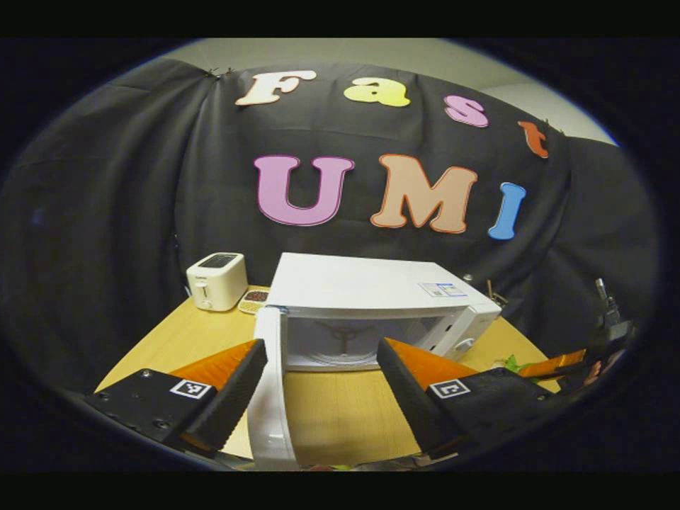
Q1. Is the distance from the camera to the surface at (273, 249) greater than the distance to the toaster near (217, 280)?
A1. Yep.

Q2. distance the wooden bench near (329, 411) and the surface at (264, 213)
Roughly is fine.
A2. 654 mm.

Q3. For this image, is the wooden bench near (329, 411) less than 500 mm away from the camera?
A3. Yep.

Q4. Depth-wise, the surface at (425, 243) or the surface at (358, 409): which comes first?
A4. The surface at (358, 409).

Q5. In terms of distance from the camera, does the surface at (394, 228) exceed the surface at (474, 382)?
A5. Yep.

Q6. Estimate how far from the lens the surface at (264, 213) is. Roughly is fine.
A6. 702 mm.

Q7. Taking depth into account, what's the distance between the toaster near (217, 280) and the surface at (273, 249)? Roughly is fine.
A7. 259 mm.

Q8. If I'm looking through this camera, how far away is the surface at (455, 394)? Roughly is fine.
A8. 66 mm.

